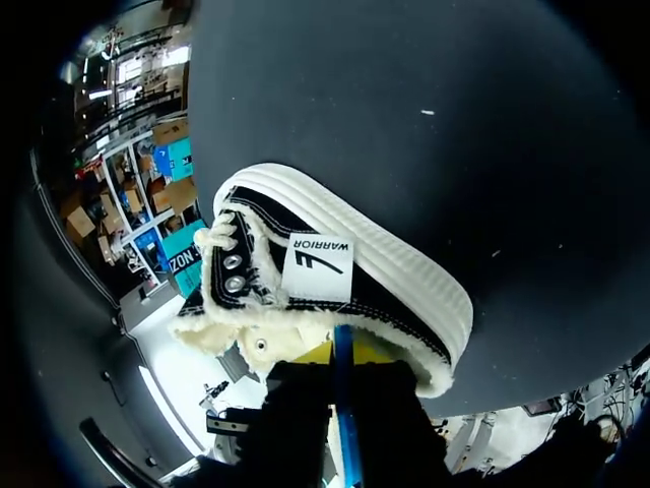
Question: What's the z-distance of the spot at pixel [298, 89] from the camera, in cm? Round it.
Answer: 11cm

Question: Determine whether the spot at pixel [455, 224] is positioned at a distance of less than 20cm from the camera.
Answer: yes

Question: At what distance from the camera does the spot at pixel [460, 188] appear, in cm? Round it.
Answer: 9cm

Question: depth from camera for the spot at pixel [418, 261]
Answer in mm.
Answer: 114mm

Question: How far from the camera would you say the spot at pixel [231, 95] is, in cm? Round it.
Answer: 16cm

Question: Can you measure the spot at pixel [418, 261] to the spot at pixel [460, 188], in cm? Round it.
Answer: 5cm

